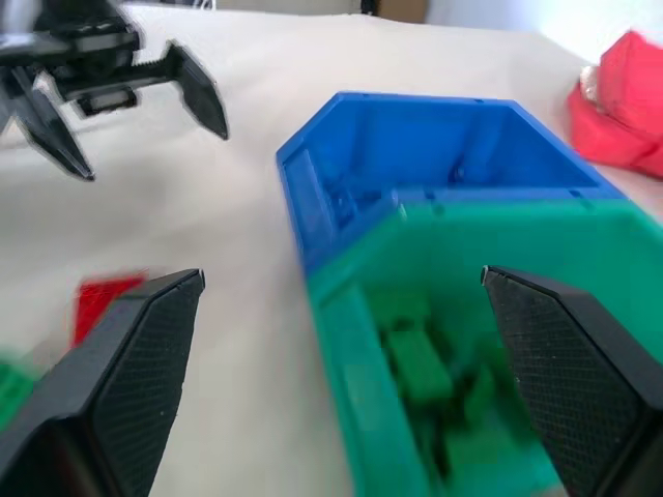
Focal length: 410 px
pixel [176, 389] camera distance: 0.08m
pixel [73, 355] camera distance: 0.06m
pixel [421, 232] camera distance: 0.18m
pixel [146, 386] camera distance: 0.07m
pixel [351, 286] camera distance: 0.19m
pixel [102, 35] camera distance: 0.22m
